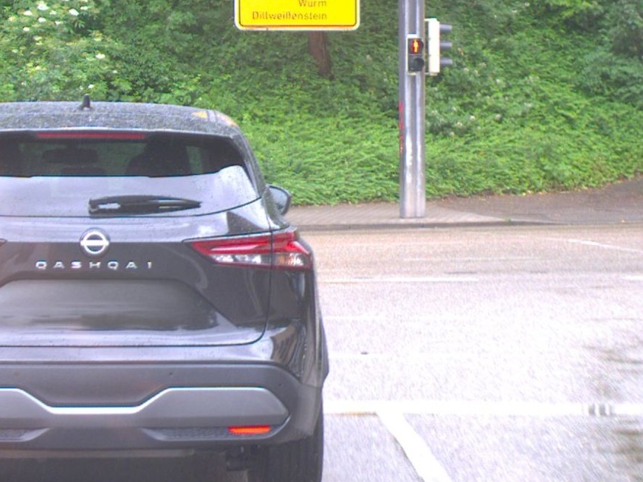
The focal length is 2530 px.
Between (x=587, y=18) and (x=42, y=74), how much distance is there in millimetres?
11562

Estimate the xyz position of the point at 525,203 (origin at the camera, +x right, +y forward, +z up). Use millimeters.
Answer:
(3520, 43998, 654)

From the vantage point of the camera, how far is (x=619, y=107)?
48.0 m

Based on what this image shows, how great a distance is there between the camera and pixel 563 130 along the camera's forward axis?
4693 cm

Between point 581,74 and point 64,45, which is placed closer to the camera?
point 64,45

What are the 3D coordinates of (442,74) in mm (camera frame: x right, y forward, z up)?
(2245, 47062, 3069)

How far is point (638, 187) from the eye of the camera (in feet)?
152

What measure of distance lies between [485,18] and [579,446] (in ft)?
120

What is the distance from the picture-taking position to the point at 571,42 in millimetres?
48552

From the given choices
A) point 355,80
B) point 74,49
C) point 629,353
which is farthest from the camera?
point 355,80

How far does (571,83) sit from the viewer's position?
158 feet

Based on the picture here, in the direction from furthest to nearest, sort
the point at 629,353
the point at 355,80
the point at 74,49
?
the point at 355,80
the point at 74,49
the point at 629,353

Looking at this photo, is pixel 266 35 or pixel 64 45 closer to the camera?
pixel 64 45

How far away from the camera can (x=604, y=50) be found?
4880cm

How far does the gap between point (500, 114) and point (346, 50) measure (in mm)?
3097

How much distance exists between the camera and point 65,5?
4452 centimetres

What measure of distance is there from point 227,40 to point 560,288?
908 inches

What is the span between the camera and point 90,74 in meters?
44.0

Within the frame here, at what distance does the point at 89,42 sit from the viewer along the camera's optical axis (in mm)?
44465

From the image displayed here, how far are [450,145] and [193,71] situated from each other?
484 centimetres

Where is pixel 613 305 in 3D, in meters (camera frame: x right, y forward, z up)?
(2.62, 22.84, -0.58)

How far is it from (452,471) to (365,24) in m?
28.8

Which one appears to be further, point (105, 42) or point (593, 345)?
point (105, 42)
